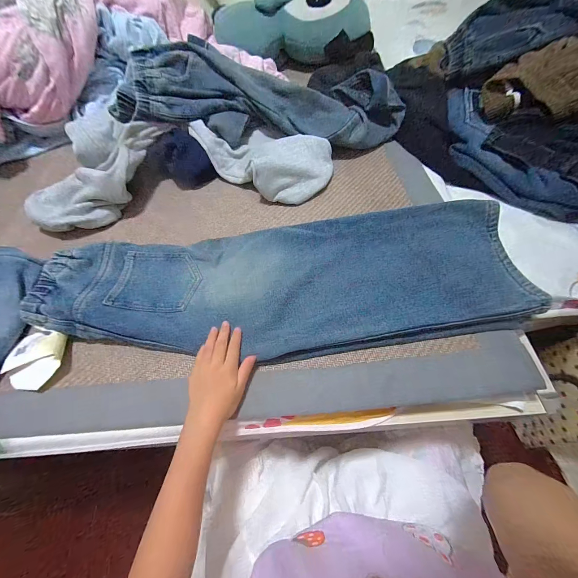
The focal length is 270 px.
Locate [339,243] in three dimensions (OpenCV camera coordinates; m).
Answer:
(0.089, -0.079, 0.479)

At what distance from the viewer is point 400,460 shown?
0.439 meters

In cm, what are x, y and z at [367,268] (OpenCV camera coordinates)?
(13.0, -3.4, 45.4)

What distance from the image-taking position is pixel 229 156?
62.5cm

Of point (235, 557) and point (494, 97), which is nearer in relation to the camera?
point (235, 557)

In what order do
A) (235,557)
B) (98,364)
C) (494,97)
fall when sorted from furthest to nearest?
(494,97) → (98,364) → (235,557)

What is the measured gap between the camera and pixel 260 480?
1.388 ft

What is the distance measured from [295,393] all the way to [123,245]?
389 millimetres

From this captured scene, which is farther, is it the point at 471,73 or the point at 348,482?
the point at 471,73

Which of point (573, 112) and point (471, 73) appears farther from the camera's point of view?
point (471, 73)

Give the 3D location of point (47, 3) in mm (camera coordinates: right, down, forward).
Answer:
(-537, -634, 610)

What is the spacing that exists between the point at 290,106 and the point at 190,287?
48.7 centimetres

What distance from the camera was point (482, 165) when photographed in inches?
20.85

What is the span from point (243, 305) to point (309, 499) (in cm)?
30.9

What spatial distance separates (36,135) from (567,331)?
1357mm

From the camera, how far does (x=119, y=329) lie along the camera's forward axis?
0.407 meters

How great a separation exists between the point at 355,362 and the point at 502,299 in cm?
23.3

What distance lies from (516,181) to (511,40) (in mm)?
300

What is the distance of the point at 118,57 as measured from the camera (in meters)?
0.722

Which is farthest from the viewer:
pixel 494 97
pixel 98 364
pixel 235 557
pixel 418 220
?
pixel 494 97

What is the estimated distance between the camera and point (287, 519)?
1.249 ft

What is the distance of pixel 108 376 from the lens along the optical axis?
40.3cm

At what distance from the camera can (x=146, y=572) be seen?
0.857 feet
